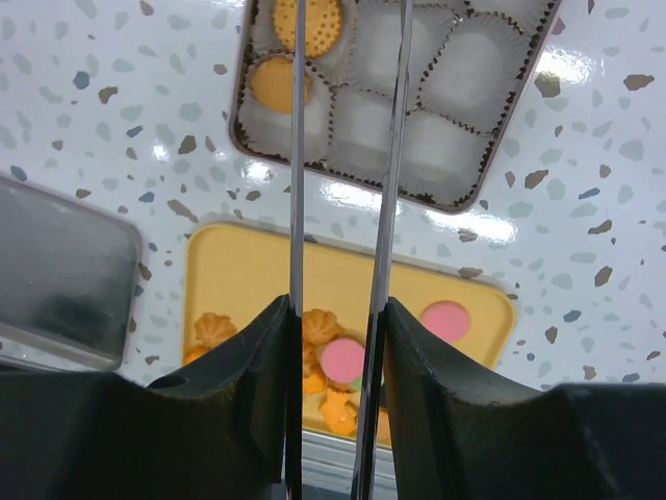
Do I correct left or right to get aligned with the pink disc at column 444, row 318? right
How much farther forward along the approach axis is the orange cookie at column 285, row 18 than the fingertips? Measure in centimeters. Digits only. 21.9
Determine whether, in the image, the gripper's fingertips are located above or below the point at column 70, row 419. above
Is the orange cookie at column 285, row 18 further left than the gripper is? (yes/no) yes
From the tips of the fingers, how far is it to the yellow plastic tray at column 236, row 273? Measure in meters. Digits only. 0.259
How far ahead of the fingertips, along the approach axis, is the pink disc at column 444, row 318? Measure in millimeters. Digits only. 119
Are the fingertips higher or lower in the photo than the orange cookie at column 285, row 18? lower
